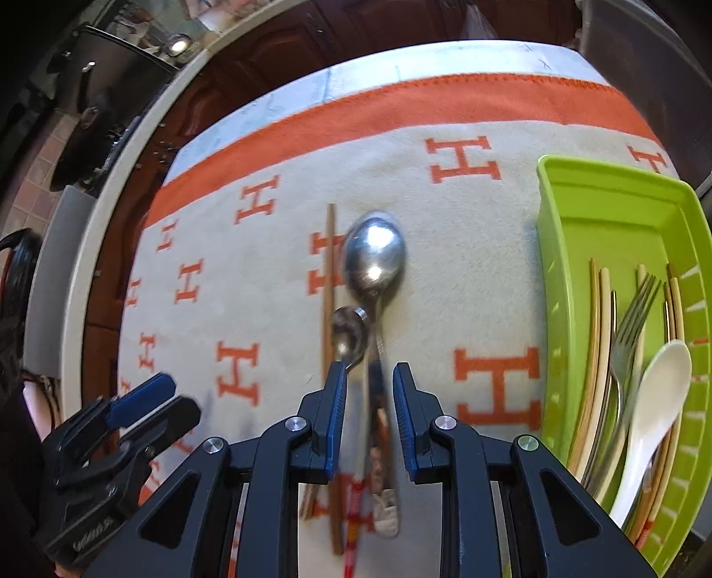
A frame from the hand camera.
What's the extra depth of the spot at pixel <288, 232> beyond the spot at pixel <340, 489>, in m?
Approx. 0.056 meters.
What's the extra depth of the spot at pixel <307, 265> beyond the spot at pixel <561, 386>, in m?
Approx. 0.094 meters.
Compute the depth of the spot at pixel <588, 262> in camera coordinates. In m, please.
Approx. 0.115 meters.
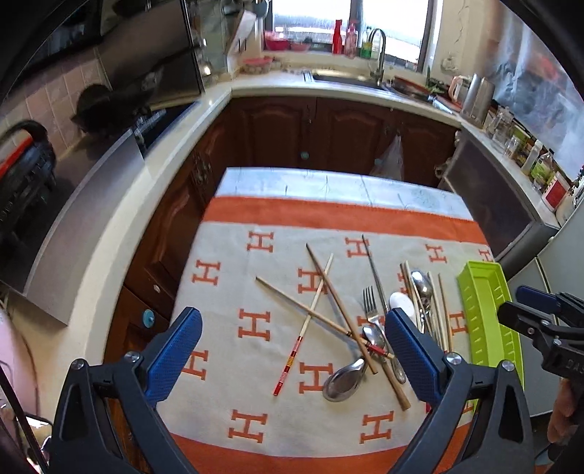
What's the extra depth of the spot at pixel <131, 122> beyond the spot at pixel <144, 221>, in m?
Approx. 0.165 meters.
Compute the depth of the spot at pixel <444, 330> in camera coordinates. In m, please.
Approx. 0.293 meters.
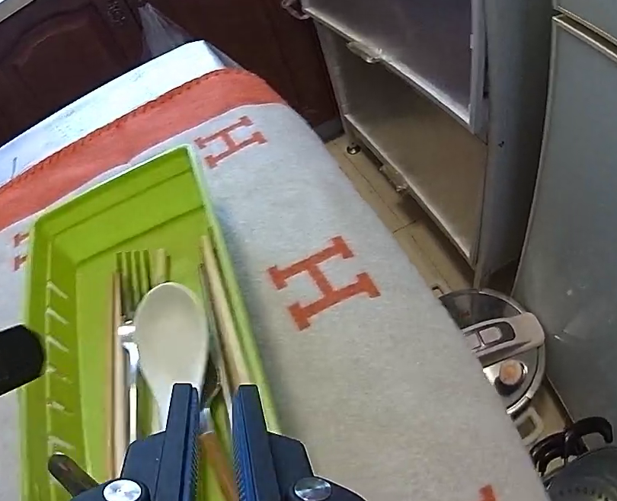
What's the extra depth of the spot at pixel <465, 105> beyond the spot at pixel <65, 231>, in m?
Approx. 0.343 meters.
Compute the depth of the spot at pixel <525, 294> in camera coordinates. In m, please.
Approx. 0.749 meters.
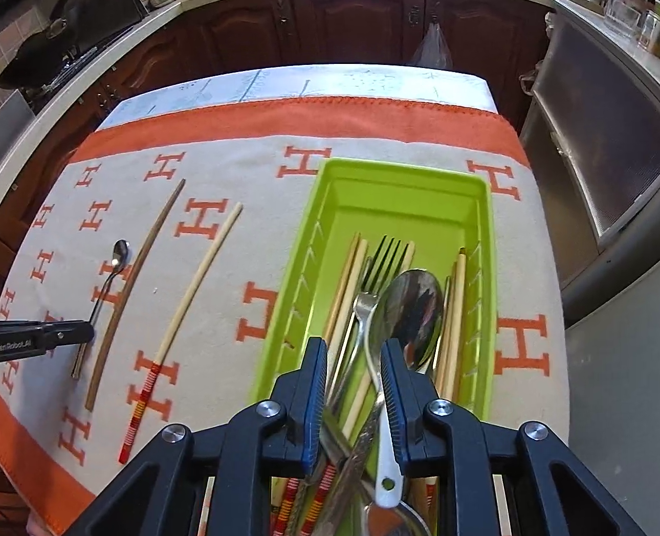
What's the extra depth of the spot at pixel <143, 335> beyond the spot at pixel <410, 284>, in m?
Approx. 0.051 meters.
Compute the depth of the spot at pixel <215, 252> in camera coordinates. In m, please.
Approx. 0.244 meters.
